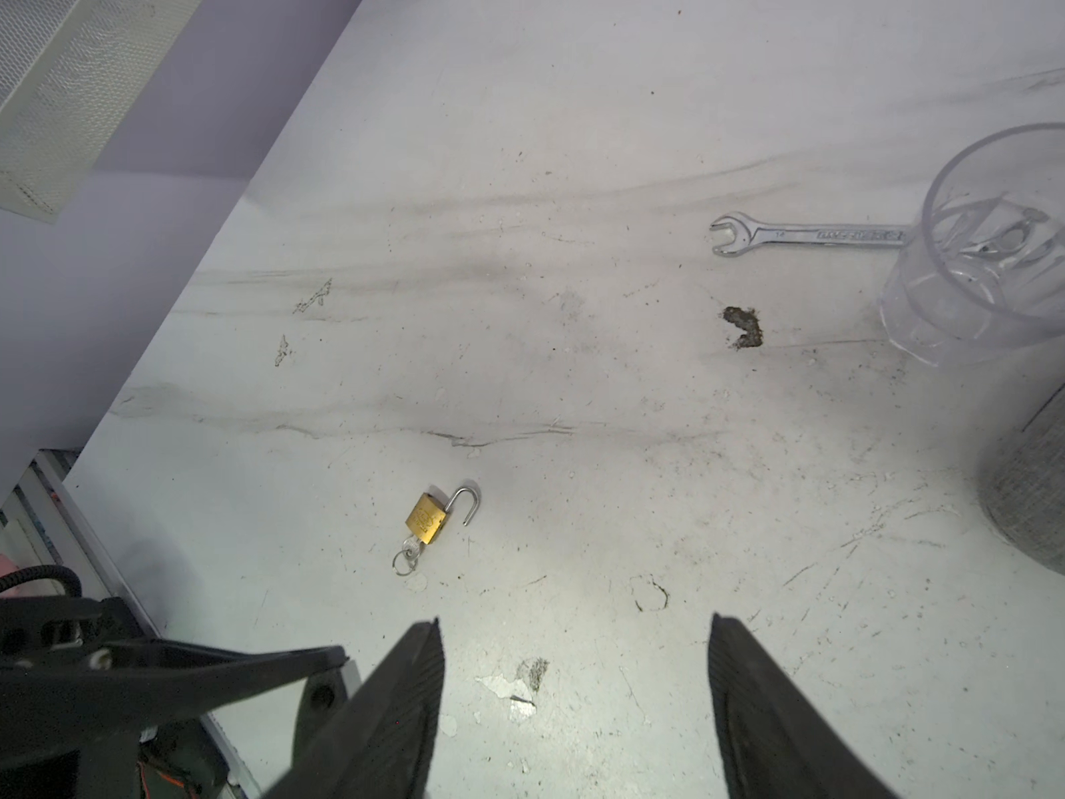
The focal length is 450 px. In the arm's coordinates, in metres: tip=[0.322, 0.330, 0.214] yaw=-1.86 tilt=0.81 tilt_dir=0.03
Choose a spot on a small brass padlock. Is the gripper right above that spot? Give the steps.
Small brass padlock: pixel (428, 517)
Where the gripper would land: (666, 570)
Offset right in the picture ≈ -0.163 m
Offset up in the picture ≈ 0.031 m
Picture right, in the arm's axes = (cos(yaw), sin(yaw)) = (cos(-1.86), sin(-1.86)) = (-0.285, -0.958)
Picture up, in the arm's axes = (-sin(yaw), cos(yaw)) = (0.958, -0.285)
Move = offset right × picture right + offset up × picture up = -0.163 × (-0.285, -0.958) + 0.031 × (0.958, -0.285) = (0.076, 0.147) m
Target = tip + move = (0.322, 0.330) + (0.076, 0.147) = (0.398, 0.477) m
Length of the move = √(0.076² + 0.147²) = 0.165 m
Lined up (within 0.02 m)? 0.165 ≥ 0.02, so no
